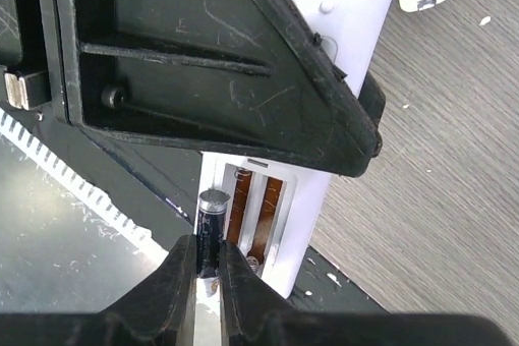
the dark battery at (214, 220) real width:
10 mm
